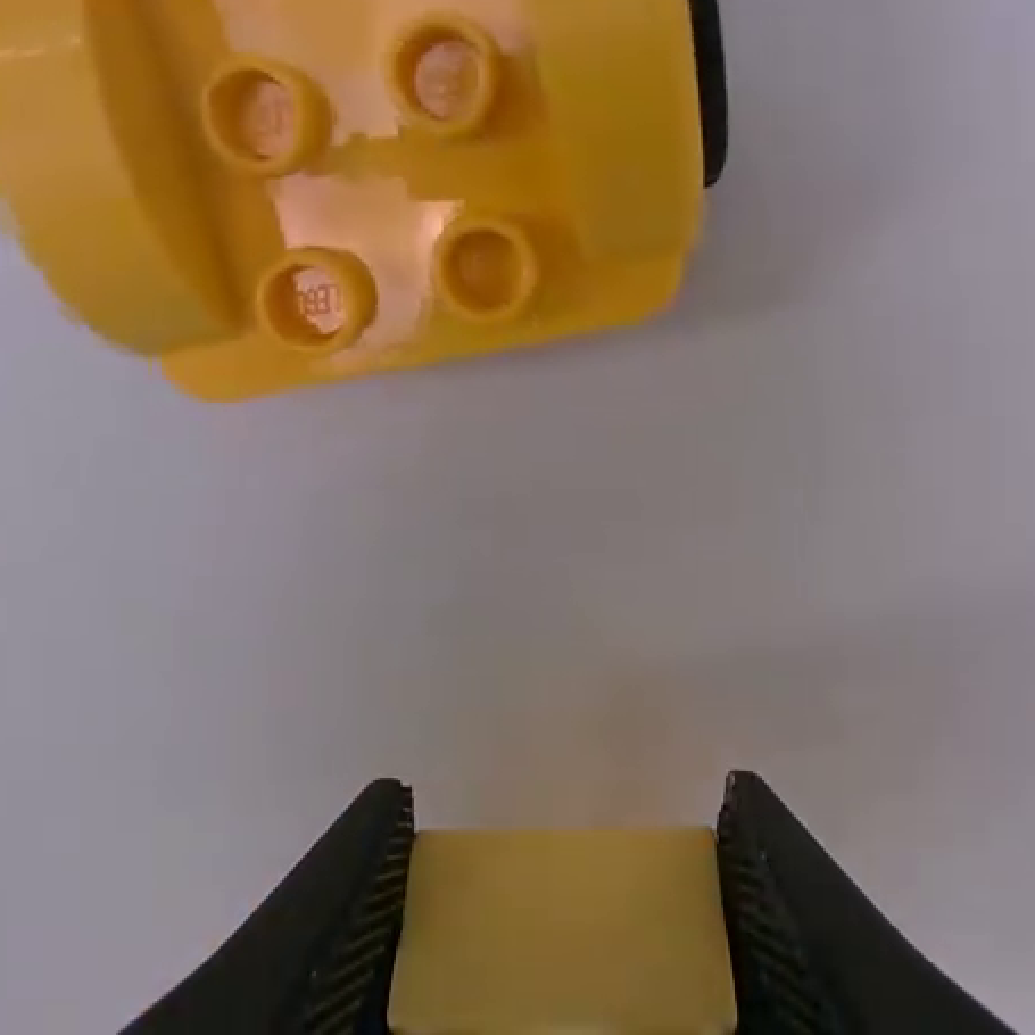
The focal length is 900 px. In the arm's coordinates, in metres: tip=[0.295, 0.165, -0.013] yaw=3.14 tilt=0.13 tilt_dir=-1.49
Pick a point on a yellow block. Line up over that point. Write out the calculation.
Yellow block: at (565, 936)
Where the gripper would land: (562, 826)
Error right in the picture ~ 0.001 m
Error up in the picture ~ -0.002 m
Picture right, in the arm's axes = (cos(yaw), sin(yaw)) = (cos(3.14), sin(3.14)) = (-1.000, 0.002)
Picture up, in the arm's axes = (-sin(yaw), cos(yaw)) = (-0.002, -1.000)
Move = error right * picture right + error up * picture up = 0.001 * (-1.000, 0.002) + (-0.002) * (-0.002, -1.000) = (-0.001, 0.002) m
New position = tip + move = (0.295, 0.165) + (-0.001, 0.002) = (0.294, 0.167) m
Length of the move = sqrt((-0.001)**2 + 0.002**2) = 0.002 m
Lined up before the move (within 0.02 m)? 0.002 < 0.02, so yes
